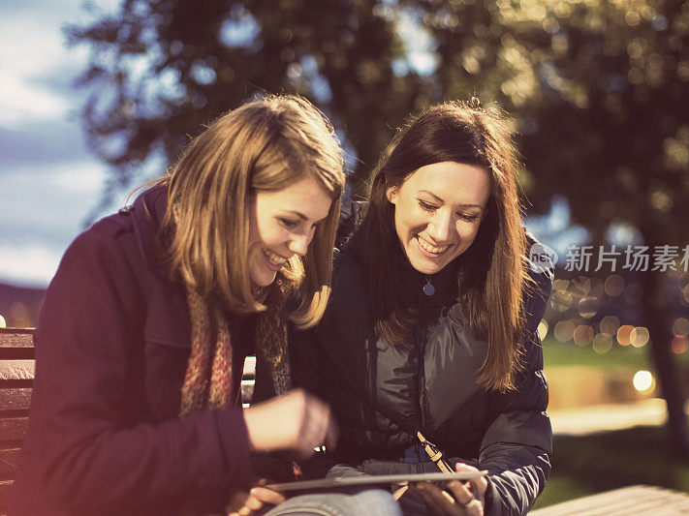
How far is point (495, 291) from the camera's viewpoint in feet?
9.17

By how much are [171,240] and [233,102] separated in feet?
14.5

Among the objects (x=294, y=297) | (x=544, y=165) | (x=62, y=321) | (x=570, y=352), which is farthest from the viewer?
(x=570, y=352)

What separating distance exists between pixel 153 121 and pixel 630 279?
8.19 m

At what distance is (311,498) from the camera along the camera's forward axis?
200 centimetres

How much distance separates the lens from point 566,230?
10.0m

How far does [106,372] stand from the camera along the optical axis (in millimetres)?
1888

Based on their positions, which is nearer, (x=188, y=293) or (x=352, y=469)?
(x=188, y=293)

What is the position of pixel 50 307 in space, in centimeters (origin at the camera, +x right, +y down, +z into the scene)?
(-68, 12, 194)

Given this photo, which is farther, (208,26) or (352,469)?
(208,26)

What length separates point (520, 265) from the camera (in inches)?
113

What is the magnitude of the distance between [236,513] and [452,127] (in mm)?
1463

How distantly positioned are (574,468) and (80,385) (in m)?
9.20

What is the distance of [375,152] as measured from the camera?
645 cm

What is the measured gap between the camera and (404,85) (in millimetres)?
6802

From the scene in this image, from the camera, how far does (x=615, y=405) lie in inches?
740

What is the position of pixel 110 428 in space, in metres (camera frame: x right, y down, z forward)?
(-0.52, 0.38, 1.86)

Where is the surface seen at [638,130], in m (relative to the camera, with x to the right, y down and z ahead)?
(3.43, -1.49, 9.59)

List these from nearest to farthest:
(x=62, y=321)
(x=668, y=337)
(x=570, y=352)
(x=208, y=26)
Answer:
1. (x=62, y=321)
2. (x=208, y=26)
3. (x=668, y=337)
4. (x=570, y=352)

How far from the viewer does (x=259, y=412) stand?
1.93 meters

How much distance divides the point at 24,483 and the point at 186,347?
1.59ft

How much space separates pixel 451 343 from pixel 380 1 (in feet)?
15.1

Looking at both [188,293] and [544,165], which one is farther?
[544,165]
